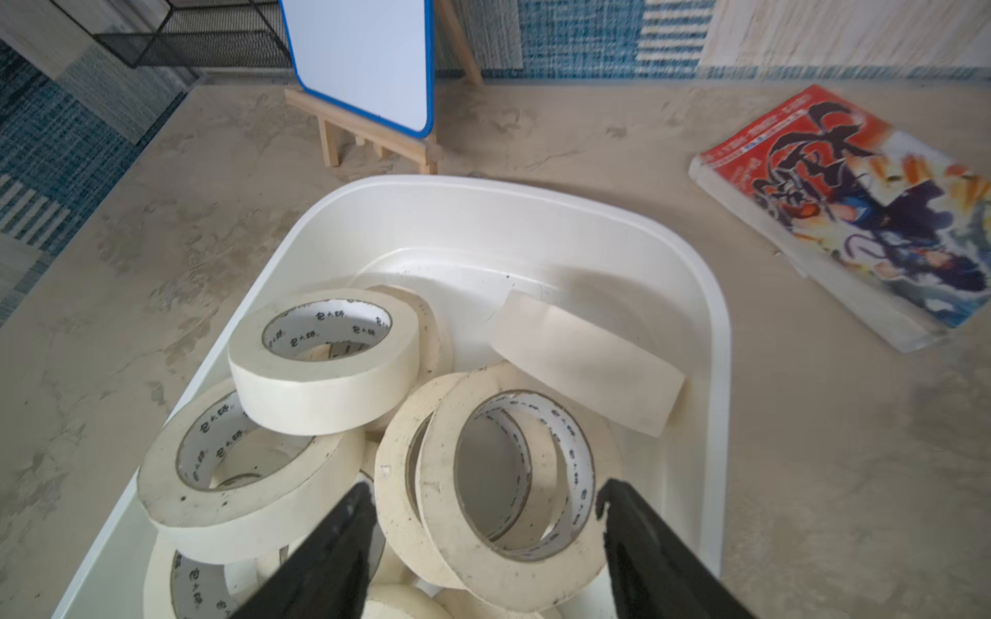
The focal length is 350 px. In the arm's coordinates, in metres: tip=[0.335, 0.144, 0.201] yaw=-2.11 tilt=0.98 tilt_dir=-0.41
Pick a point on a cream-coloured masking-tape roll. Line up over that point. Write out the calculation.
Cream-coloured masking-tape roll: at (627, 401)
Spot straight below the gripper: (533, 509)
Gap right in the image ≈ 0.059 m
Gap up in the image ≈ 0.051 m
Image right, in the arm's axes = (cos(yaw), sin(yaw)) = (cos(-2.11), sin(-2.11)) = (-0.513, -0.858)
Image up, in the arm's axes = (-sin(yaw), cos(yaw)) = (0.858, -0.513)
Move = gap right × image right + gap up × image up = 0.059 × (-0.513, -0.858) + 0.051 × (0.858, -0.513) = (0.013, -0.077) m
New position = tip + move = (0.335, 0.144) + (0.013, -0.077) = (0.348, 0.067) m
Distance to move = √(0.013² + (-0.077)²) = 0.078 m
Lined up before moving (within 0.02 m)? 0.078 ≥ 0.02, so no
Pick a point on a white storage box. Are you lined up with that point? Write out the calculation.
White storage box: at (466, 239)
Spot straight below the gripper: (533, 509)
Gap right in the image ≈ -0.055 m
Gap up in the image ≈ 0.212 m
Image right, in the arm's axes = (cos(yaw), sin(yaw)) = (cos(-2.11), sin(-2.11)) = (-0.513, -0.858)
Image up, in the arm's axes = (-sin(yaw), cos(yaw)) = (0.858, -0.513)
Move = gap right × image right + gap up × image up = -0.055 × (-0.513, -0.858) + 0.212 × (0.858, -0.513) = (0.210, -0.062) m
New position = tip + move = (0.335, 0.144) + (0.210, -0.062) = (0.545, 0.082) m
Distance to move = √(0.210² + (-0.062)²) = 0.219 m
Lined up (within 0.02 m)? 0.219 ≥ 0.02, so no
